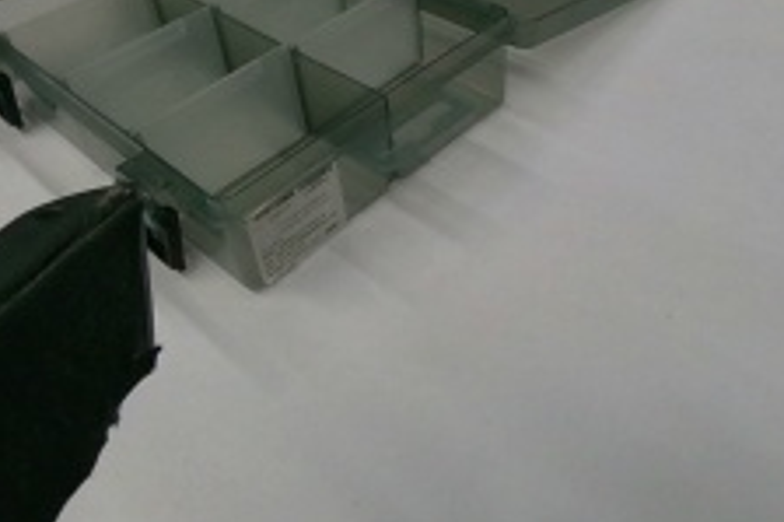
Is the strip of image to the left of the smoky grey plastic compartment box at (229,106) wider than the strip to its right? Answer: No
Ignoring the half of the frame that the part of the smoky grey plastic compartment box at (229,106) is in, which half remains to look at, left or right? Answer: Right
